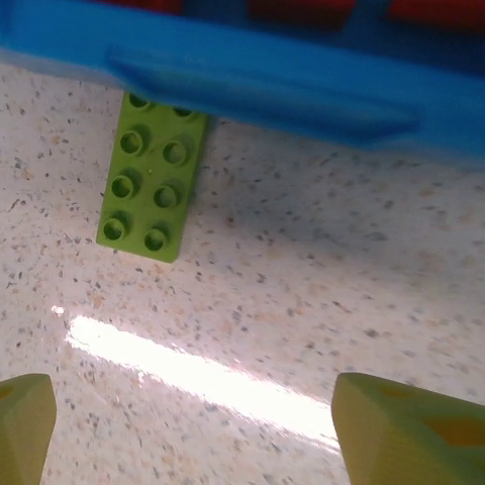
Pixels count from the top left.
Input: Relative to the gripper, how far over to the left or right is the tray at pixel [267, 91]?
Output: 0.7 inches right
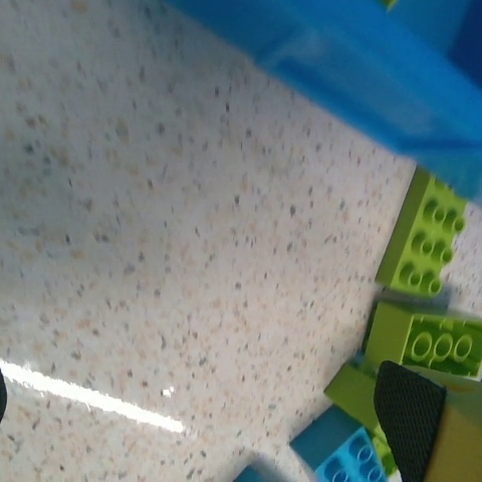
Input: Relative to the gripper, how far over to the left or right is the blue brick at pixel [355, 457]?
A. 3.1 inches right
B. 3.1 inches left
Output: A. 3.1 inches right
